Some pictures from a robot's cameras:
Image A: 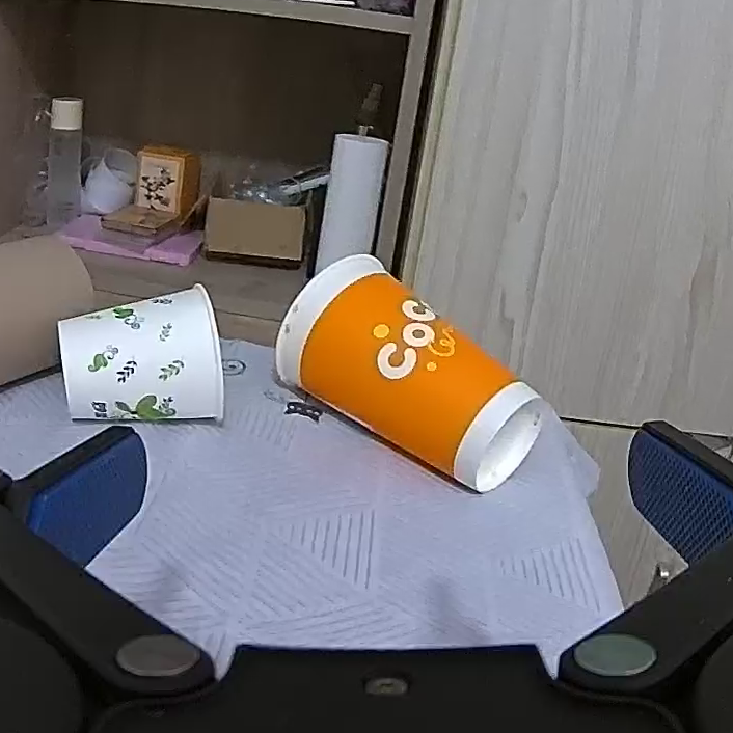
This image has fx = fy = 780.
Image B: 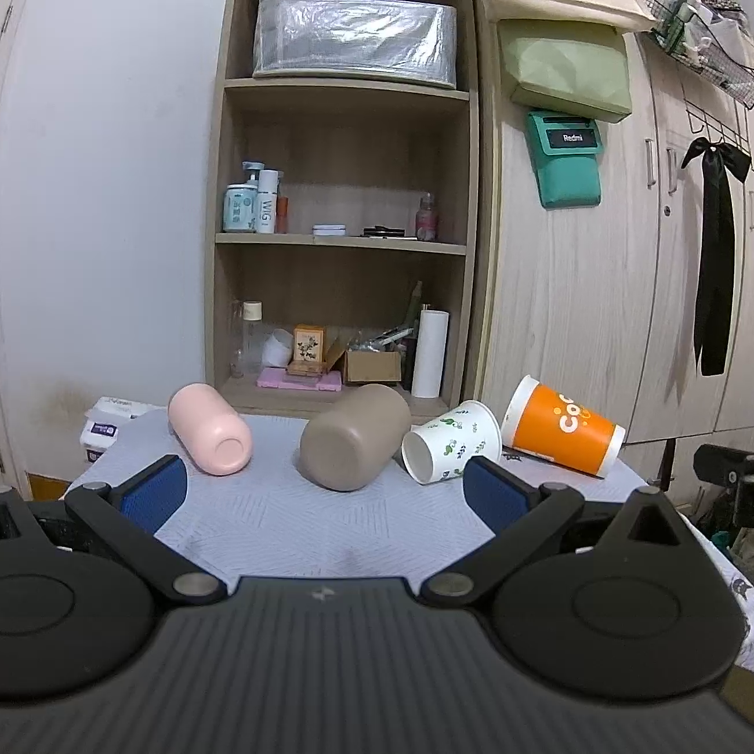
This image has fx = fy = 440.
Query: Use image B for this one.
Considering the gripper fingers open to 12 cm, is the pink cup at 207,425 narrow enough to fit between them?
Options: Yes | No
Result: Yes
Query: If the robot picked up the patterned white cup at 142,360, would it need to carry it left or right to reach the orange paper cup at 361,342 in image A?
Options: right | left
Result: right
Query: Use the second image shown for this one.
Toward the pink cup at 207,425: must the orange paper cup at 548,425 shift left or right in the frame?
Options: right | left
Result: left
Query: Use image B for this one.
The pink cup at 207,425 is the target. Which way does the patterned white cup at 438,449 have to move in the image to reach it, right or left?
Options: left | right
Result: left
